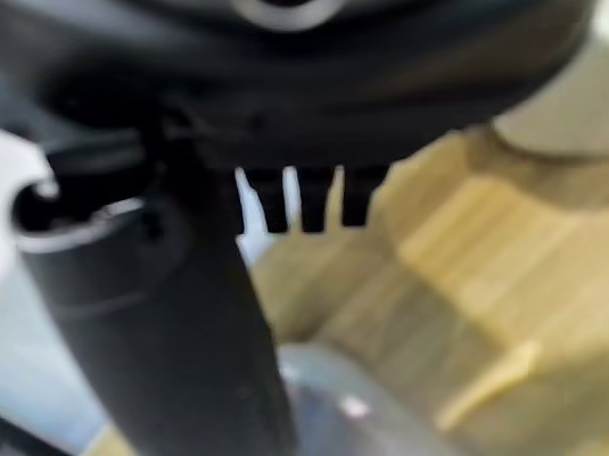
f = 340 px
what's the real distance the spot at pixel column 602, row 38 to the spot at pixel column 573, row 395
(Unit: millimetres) 117
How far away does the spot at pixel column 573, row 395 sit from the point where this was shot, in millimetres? 102
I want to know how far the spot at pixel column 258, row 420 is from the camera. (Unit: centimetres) 7.7
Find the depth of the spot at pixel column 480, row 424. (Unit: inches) 4.8
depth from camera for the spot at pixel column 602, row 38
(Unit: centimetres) 11.4
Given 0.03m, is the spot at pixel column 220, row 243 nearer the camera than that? No.
